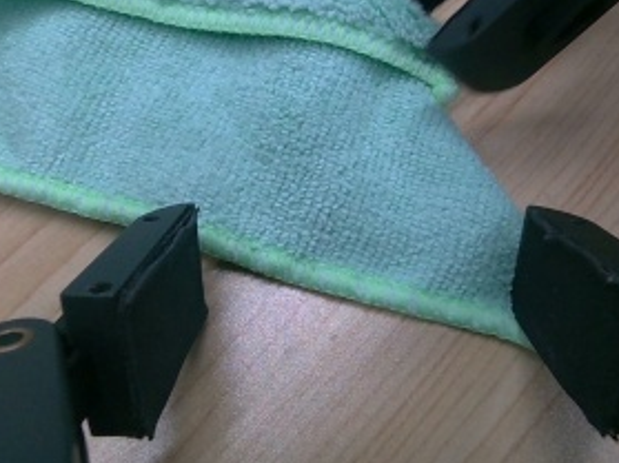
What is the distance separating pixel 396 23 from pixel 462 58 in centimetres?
1.8

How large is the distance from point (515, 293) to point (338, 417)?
43 mm

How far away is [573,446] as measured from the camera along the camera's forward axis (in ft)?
0.297

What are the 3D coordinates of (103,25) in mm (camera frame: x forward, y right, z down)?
(123, -51, -51)

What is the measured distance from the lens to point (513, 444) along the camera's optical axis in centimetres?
9.1

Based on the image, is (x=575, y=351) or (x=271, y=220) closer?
(x=575, y=351)

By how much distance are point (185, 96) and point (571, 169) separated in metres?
0.099

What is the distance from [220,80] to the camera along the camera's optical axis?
0.389ft

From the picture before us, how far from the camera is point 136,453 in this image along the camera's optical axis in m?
0.091

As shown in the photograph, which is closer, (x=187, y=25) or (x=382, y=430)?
(x=382, y=430)

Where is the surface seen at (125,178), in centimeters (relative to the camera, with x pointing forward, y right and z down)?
(10.9, -4.1, -1.2)

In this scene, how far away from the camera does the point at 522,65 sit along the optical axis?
0.106 m

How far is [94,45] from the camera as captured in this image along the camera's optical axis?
0.397ft

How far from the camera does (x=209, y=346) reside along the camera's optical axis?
3.97 inches

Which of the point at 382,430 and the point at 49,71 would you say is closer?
the point at 382,430

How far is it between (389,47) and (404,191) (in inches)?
1.39

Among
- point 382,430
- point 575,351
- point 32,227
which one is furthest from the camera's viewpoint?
point 32,227

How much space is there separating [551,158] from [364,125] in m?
0.051

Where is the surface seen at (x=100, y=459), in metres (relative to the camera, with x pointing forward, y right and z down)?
(0.091, -0.039, 0.043)

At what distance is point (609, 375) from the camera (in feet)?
0.201

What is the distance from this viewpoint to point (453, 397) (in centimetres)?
9.5

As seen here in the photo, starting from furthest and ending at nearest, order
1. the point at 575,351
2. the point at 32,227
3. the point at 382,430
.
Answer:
the point at 32,227
the point at 382,430
the point at 575,351

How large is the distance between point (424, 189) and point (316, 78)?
0.119 ft
